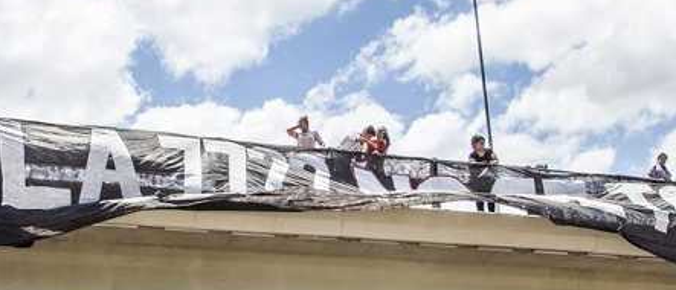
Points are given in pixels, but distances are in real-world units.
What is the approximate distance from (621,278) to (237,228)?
5.88 metres

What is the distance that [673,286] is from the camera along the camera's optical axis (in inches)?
663

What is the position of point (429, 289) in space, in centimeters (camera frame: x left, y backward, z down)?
(-113, -1505, 178)

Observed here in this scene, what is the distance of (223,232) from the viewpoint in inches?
536

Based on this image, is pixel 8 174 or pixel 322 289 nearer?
pixel 8 174

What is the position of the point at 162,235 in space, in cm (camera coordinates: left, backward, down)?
(196, -1353, 101)

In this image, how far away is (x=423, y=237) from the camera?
14.3 m

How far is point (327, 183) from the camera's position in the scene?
13.7 m

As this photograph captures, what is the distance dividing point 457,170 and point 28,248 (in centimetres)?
513

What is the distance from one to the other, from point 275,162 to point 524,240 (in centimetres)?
335

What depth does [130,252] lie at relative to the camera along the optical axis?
13.4 m

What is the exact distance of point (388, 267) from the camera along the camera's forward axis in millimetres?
14893

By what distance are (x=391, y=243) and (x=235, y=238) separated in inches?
79.2

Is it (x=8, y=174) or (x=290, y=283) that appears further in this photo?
(x=290, y=283)

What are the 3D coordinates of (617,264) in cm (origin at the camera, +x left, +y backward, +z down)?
(-373, -1631, 160)

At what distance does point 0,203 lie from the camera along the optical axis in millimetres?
11966

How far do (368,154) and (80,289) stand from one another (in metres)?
3.62

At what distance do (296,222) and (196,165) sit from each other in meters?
1.36

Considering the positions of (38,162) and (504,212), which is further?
(504,212)

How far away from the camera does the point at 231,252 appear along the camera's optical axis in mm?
14087

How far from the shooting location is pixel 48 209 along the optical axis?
40.0 ft
